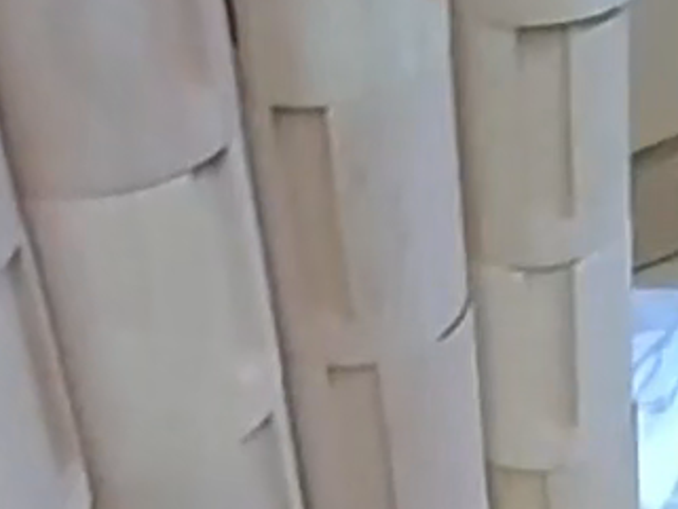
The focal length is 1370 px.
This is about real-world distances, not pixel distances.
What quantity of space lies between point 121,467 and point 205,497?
0.03 m

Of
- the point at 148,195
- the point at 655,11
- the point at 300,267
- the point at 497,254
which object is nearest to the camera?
the point at 148,195

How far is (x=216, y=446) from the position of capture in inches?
17.58

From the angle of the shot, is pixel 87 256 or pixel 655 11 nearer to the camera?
pixel 87 256

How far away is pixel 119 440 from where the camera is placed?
43.7 cm

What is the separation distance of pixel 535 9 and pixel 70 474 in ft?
0.69

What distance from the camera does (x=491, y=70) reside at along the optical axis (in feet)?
1.54

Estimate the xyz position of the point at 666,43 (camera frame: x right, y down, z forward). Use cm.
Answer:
(18.2, -11.7, 75.3)

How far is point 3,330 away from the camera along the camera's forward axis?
1.226 ft

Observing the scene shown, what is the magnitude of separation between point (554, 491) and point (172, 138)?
0.27m

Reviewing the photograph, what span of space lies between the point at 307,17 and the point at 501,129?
0.10 metres

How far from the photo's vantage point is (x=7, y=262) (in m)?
0.37

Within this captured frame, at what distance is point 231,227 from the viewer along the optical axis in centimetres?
41.7

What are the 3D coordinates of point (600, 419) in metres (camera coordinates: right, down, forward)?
(0.108, 0.068, 0.562)

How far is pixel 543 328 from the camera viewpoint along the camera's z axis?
0.52 meters

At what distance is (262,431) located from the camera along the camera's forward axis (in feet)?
1.49

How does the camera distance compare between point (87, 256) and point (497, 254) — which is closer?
point (87, 256)

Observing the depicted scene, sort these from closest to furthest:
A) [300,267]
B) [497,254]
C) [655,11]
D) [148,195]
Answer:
[148,195]
[300,267]
[497,254]
[655,11]

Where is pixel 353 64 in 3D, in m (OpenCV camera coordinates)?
(0.005, -0.058, 0.415)

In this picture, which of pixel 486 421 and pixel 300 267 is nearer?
pixel 300 267

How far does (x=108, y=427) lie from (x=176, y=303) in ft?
0.16

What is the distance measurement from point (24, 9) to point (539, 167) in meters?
0.20

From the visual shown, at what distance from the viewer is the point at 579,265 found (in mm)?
513
